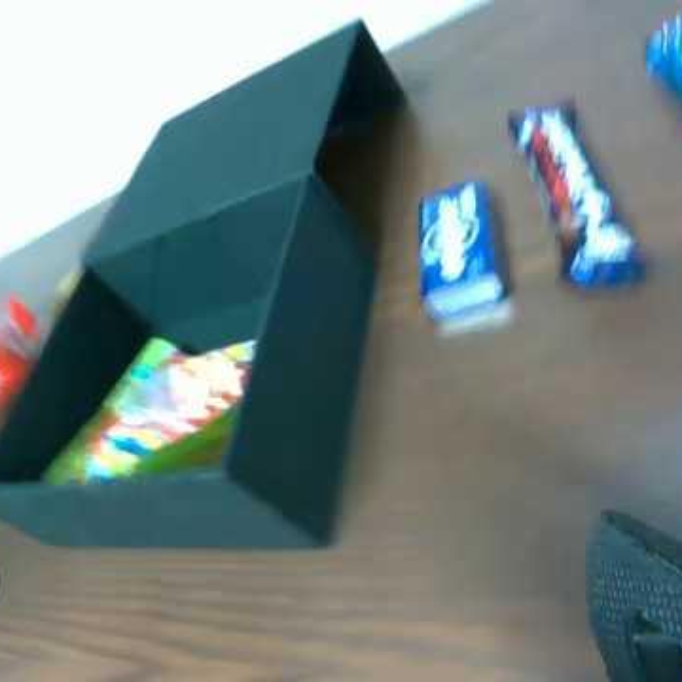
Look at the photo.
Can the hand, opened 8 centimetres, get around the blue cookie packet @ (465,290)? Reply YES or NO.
YES
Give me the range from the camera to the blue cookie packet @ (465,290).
30.7 centimetres
